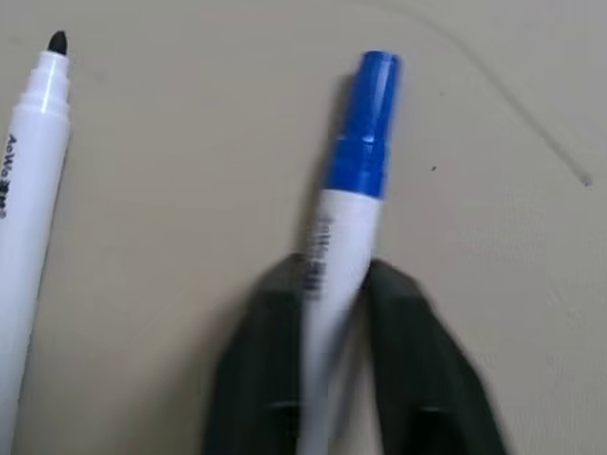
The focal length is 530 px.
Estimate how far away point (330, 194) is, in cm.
12.2
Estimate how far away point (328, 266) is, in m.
0.122
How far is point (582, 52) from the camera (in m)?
0.144
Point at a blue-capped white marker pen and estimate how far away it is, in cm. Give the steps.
Location: (352, 196)
Opposite edges: (307, 263), (364, 274)
Size in pixels = sqrt((364 - 307)^2 + (274 - 263)^2) = 58 px
Real size ≈ 1.4 cm
Depth = focal length * real size / size in pixels = 530 * 1.4 / 58 = 12.8 cm
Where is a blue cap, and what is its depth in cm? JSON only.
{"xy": [357, 169], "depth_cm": 12.1}
